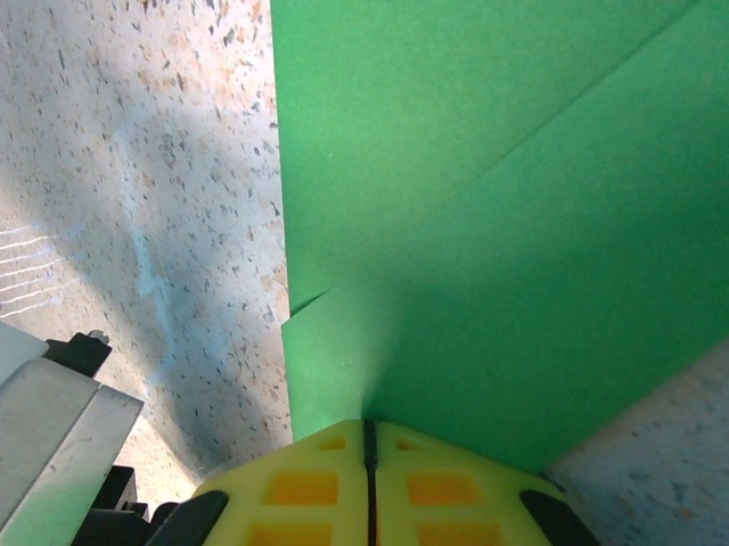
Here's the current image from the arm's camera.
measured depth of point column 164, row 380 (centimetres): 17.3
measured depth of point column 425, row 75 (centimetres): 6.0
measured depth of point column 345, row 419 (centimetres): 9.6
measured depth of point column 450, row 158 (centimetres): 6.2
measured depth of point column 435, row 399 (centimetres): 7.7
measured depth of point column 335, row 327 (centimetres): 8.9
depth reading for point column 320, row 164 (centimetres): 7.9
